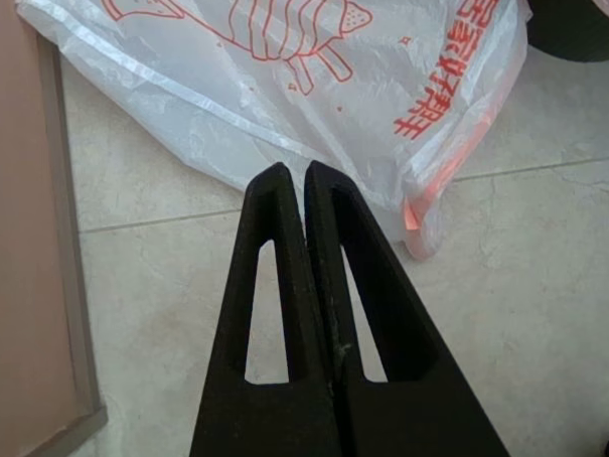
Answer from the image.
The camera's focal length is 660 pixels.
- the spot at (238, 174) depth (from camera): 63.7 centimeters
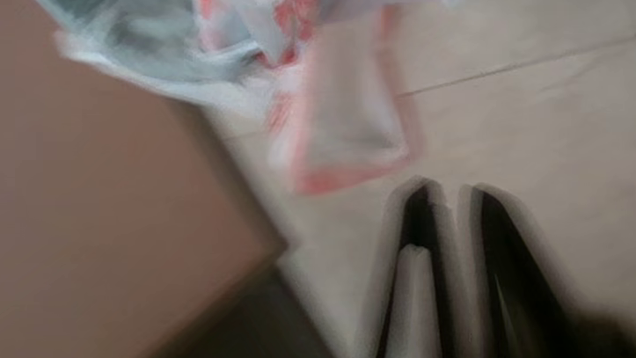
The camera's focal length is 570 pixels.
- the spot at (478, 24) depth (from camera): 46.5 centimeters
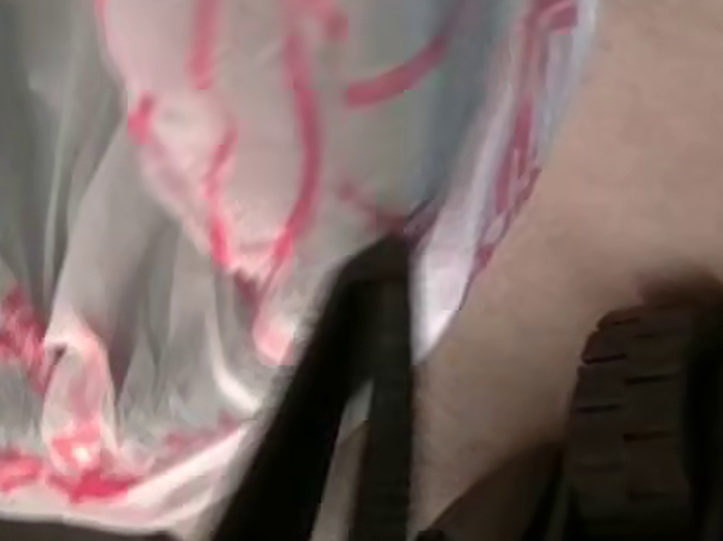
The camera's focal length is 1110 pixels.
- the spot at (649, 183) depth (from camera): 48.3 centimeters
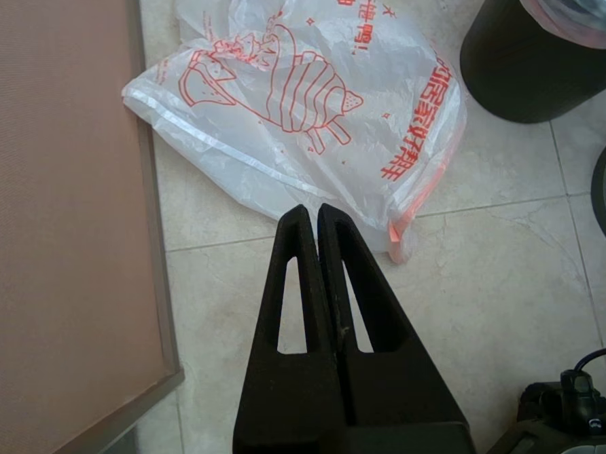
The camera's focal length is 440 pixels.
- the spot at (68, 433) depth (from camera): 35.2 centimeters
